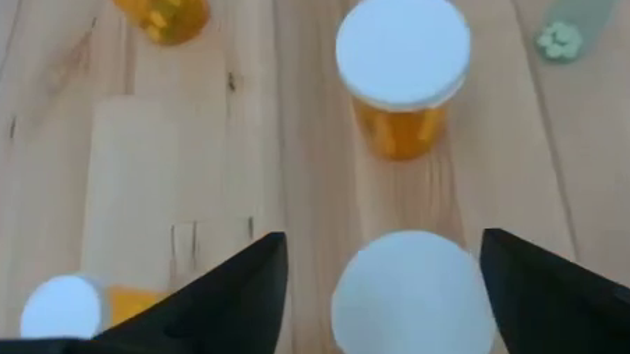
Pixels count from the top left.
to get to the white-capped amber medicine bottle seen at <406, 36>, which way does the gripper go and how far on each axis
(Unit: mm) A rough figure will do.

right by 13 mm / up by 46 mm / forward by 68 mm

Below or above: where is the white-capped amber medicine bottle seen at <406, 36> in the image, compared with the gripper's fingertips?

above

